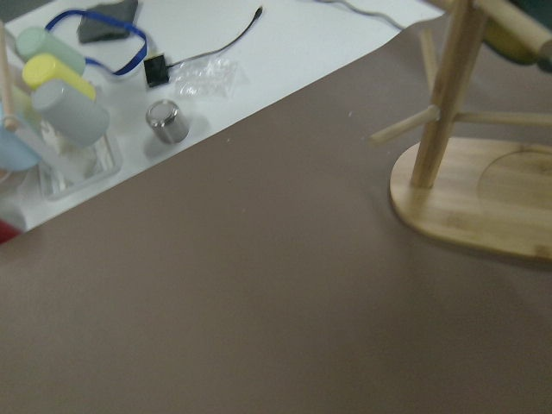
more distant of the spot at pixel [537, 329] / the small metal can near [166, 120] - The small metal can near [166, 120]
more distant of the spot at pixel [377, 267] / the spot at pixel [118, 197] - The spot at pixel [118, 197]
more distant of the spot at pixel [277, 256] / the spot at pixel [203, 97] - The spot at pixel [203, 97]
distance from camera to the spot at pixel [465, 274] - 15.9in
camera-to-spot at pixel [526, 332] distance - 14.6in
